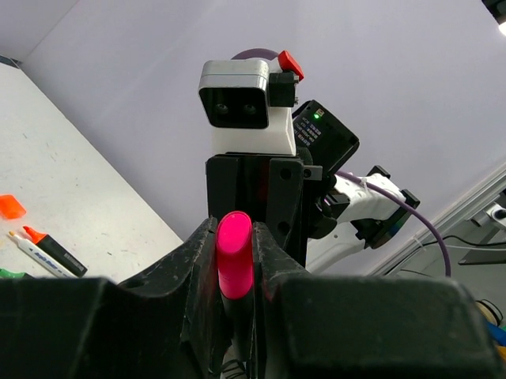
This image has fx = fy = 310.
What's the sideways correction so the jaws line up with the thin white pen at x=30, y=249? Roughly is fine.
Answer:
271 millimetres to the left or so.
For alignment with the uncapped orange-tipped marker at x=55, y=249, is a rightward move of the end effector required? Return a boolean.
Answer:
False
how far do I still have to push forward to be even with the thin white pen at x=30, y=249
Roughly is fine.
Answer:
Roughly 107 millimetres ahead of the tips.
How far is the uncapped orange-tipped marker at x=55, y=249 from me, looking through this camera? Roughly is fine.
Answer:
That's 414 millimetres.
